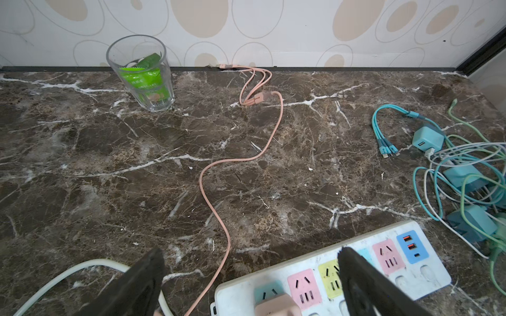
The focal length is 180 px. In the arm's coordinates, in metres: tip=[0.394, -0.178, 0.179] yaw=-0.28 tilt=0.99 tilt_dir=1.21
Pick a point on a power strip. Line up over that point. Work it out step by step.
Power strip: pixel (427, 276)
Going straight down, the gripper lands at: (237, 262)
Gap right in the picture ≈ 0.247 m
Gap up in the picture ≈ -0.016 m
Picture right, in the arm's axes = (cos(yaw), sin(yaw)) = (cos(-0.28), sin(-0.28)) = (0.961, -0.276)
Picture up, in the arm's axes = (-sin(yaw), cos(yaw)) = (0.276, 0.961)
Move = gap right × picture right + gap up × picture up = 0.247 × (0.961, -0.276) + (-0.016) × (0.276, 0.961) = (0.233, -0.084) m
Target = tip + move = (0.394, -0.178) + (0.233, -0.084) = (0.627, -0.262) m
Length of the move = √(0.233² + (-0.084)²) = 0.248 m
Lined up to begin with (within 0.02 m)? 0.248 ≥ 0.02, so no
